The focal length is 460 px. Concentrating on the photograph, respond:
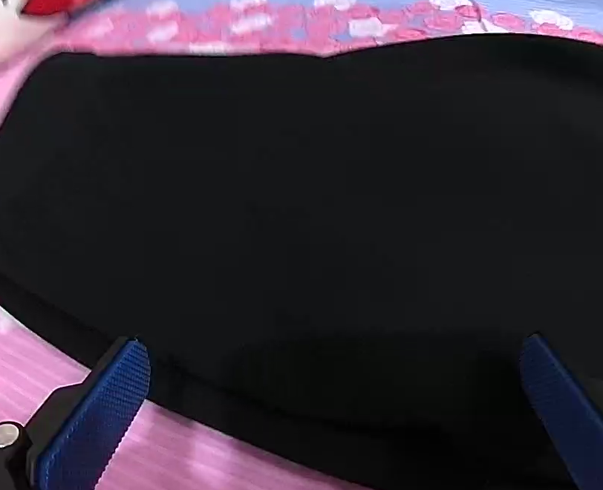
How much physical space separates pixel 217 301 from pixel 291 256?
0.031 meters

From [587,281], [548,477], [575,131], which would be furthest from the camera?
[575,131]

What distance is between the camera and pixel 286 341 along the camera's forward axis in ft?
0.481

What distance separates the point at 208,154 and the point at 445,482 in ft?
0.550

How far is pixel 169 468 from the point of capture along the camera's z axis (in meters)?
0.129

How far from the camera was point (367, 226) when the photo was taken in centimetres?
16.7

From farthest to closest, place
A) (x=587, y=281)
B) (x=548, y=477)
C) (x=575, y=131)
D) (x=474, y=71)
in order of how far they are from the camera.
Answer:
(x=474, y=71), (x=575, y=131), (x=587, y=281), (x=548, y=477)

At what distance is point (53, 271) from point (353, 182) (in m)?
0.136

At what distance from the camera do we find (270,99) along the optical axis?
0.219 m

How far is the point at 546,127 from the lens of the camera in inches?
6.89

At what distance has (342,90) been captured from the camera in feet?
0.694

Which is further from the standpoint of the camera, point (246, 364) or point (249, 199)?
point (249, 199)

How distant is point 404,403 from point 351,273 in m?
0.049

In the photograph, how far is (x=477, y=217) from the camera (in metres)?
0.159

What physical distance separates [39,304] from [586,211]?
22.6cm

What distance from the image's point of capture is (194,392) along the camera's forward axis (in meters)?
0.143

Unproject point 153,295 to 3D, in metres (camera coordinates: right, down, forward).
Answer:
(-0.056, 0.020, 0.167)

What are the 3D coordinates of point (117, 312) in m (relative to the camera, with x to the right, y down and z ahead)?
(-0.071, 0.027, 0.165)

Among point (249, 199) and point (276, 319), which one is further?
point (249, 199)

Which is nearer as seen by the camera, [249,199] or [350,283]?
[350,283]

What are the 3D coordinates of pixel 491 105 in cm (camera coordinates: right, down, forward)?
(8.6, -6.2, 18.8)

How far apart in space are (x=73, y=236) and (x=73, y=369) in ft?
0.212

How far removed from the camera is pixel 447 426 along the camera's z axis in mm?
120
